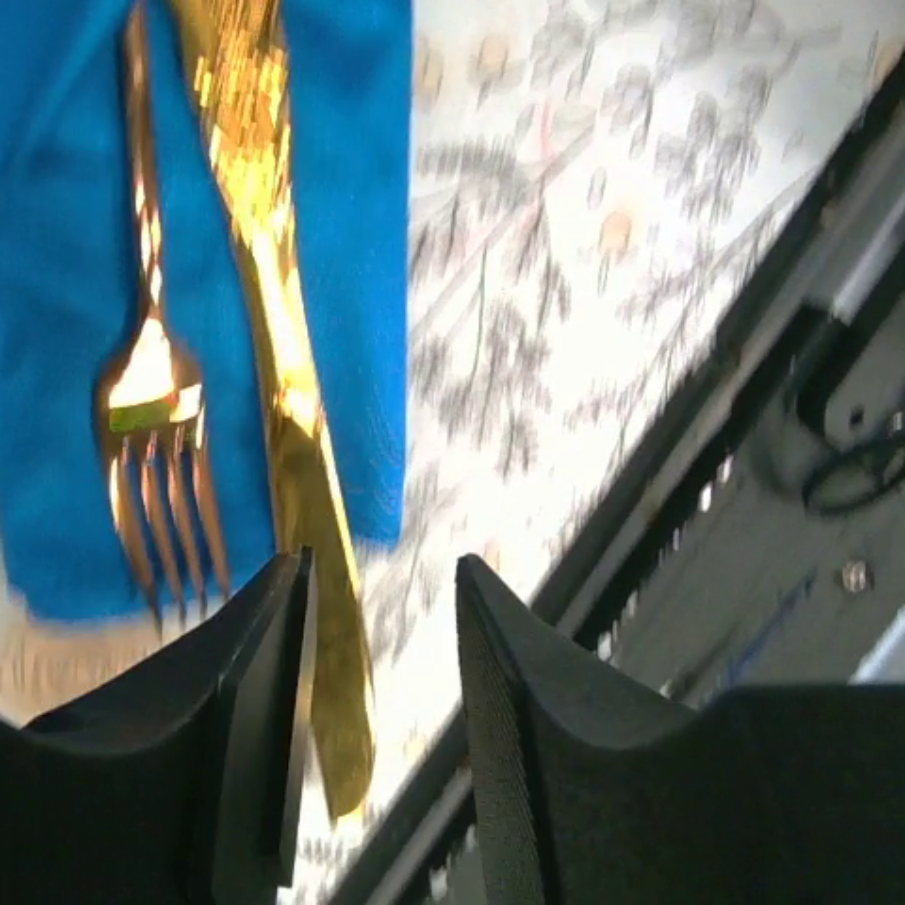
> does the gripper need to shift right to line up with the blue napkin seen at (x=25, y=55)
No.
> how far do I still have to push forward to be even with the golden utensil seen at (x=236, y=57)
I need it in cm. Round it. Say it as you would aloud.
Eight centimetres.
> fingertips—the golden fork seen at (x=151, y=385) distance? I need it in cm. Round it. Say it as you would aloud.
Six centimetres.
